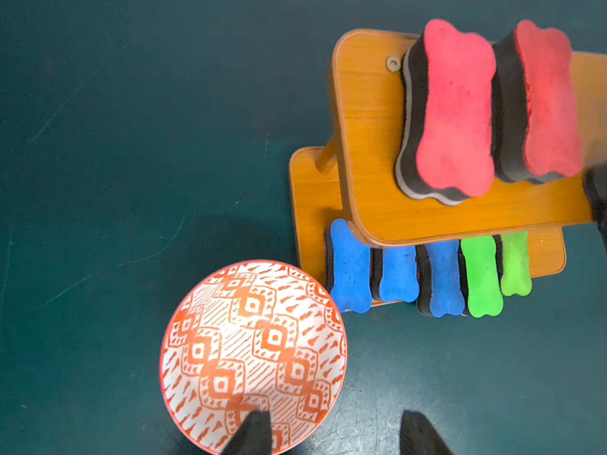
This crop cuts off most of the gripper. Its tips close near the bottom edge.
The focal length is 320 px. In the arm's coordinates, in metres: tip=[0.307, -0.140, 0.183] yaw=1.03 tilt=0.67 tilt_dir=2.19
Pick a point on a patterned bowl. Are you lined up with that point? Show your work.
Patterned bowl: at (254, 344)
Going straight down, the gripper lands at: (275, 349)
Offset right in the picture ~ -0.014 m
Offset up in the picture ~ 0.004 m
Picture right, in the arm's axes = (cos(yaw), sin(yaw)) = (cos(1.03), sin(1.03)) = (0.515, 0.857)
Picture up, in the arm's axes = (-sin(yaw), cos(yaw)) = (-0.857, 0.515)
Move = offset right * picture right + offset up * picture up = -0.014 * (0.515, 0.857) + 0.004 * (-0.857, 0.515) = (-0.011, -0.010) m
New position = tip + move = (0.307, -0.140) + (-0.011, -0.010) = (0.296, -0.150) m
Length of the move = sqrt((-0.011)**2 + (-0.010)**2) = 0.015 m
Lined up (within 0.02 m)? 0.015 < 0.02, so yes
